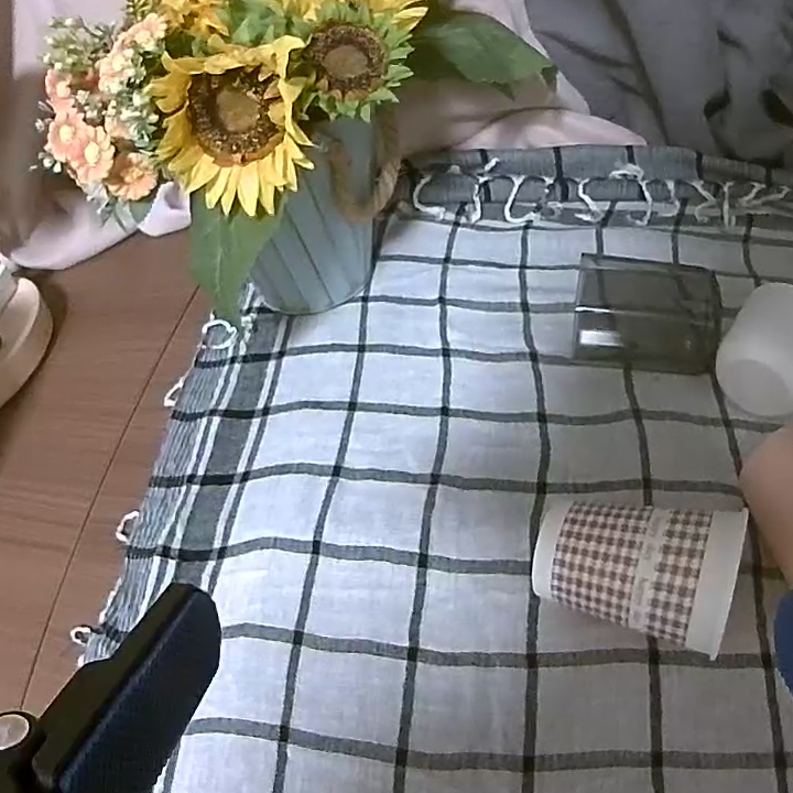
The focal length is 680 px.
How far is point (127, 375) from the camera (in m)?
0.473
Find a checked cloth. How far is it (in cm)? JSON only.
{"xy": [460, 750], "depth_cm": 28.6}
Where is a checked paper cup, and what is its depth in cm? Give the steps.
Pixel: (637, 565)
Edges: (625, 627), (647, 507)
Apparent span = sqrt((647 - 625)^2 + (627 - 507)^2) = 122 px
True span: about 5.7 cm
Depth = focal length * true span / apparent span = 680 * 5.7 / 122 = 31.8 cm
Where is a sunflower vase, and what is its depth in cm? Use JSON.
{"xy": [306, 232], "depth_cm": 43.5}
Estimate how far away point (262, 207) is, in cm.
33.6
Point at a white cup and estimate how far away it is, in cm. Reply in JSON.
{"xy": [774, 348], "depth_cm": 37.5}
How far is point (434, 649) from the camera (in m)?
0.322
